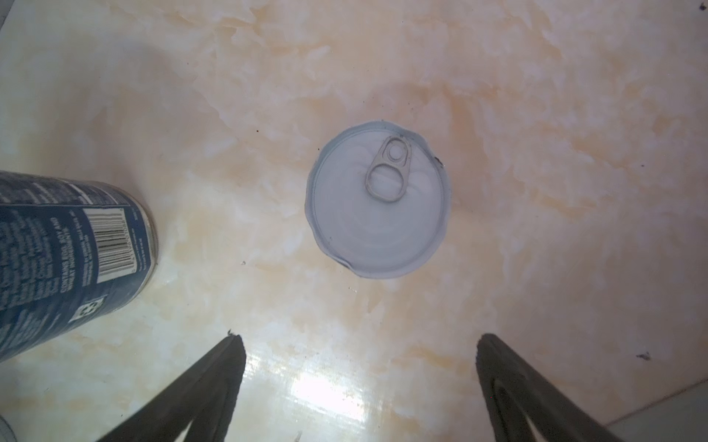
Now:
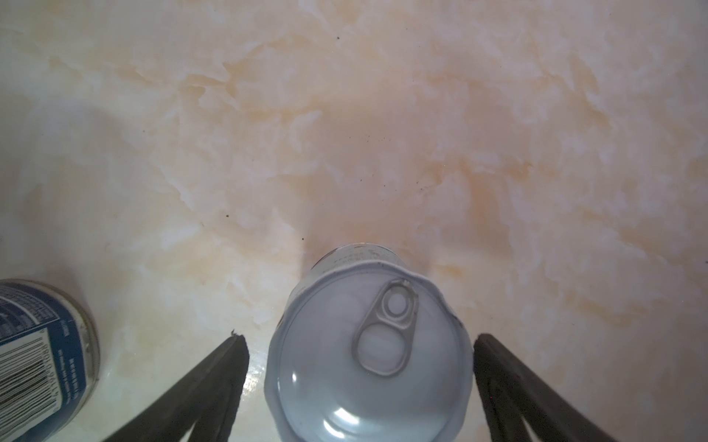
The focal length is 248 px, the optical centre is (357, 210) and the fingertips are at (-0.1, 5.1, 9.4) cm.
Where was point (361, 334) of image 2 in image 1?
[371, 173]
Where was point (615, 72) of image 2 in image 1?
[564, 14]
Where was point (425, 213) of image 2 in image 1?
[416, 127]
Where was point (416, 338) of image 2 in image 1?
[410, 176]
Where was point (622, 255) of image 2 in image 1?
[574, 160]
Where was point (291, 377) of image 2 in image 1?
[323, 205]
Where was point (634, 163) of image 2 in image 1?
[581, 87]
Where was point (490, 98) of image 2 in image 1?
[465, 35]
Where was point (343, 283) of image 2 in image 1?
[357, 138]
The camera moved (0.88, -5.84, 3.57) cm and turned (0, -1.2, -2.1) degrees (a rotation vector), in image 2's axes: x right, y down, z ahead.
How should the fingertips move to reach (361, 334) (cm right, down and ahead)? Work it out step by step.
Match in image 1: (371, 173)
Lens distortion: small
Corrected for the turn = (371, 173) rotated by (0, 1.2, 2.1) degrees = (378, 174)
Disparity in y = 174 - 334 = -160 px
Pixels from centre = 174 - 210 = -36 px
Depth = (focal length · move down - pixels from centre · move ahead) / disparity = (248 · (-5.84) - (-36) · 3.57) / (-160) = (-1448.32 - (-128.52)) / (-160) = -1319.8 / (-160) = 8.2 cm
Right of the camera ≈ 0.1 cm
Down from the camera ≈ 3.9 cm
From the fingertips = (right, down, depth) - fingertips = (0.1, 3.9, 8.2) - (-0.1, 5.1, 9.4) = (0.2, -1.2, -1.2) cm
Between the fingers? maybe
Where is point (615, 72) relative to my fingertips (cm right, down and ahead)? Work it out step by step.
Match in image 1: (564, 14)
Lens distortion: small, but non-square pixels can throw off triangulation
Depth ≈ 16.0 cm
Right of the camera ≈ 16.7 cm
Down from the camera ≈ -8.3 cm
From the fingertips = (right, down, depth) - fingertips = (16.7, -8.3, 16.0) - (-0.1, 5.1, 9.4) = (16.8, -13.4, 6.6) cm
Between the fingers? no
